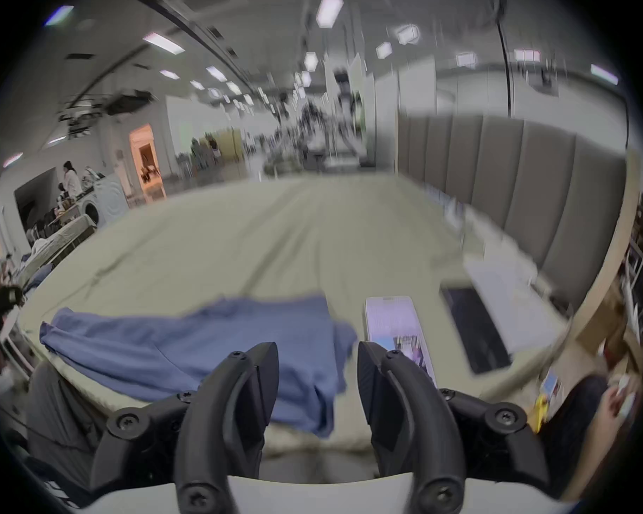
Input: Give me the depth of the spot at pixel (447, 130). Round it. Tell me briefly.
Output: About 56 cm.
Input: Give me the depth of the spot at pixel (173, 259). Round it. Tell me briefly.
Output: About 40 cm.
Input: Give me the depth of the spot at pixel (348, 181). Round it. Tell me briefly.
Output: About 103 cm.
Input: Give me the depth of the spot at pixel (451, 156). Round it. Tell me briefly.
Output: About 58 cm.
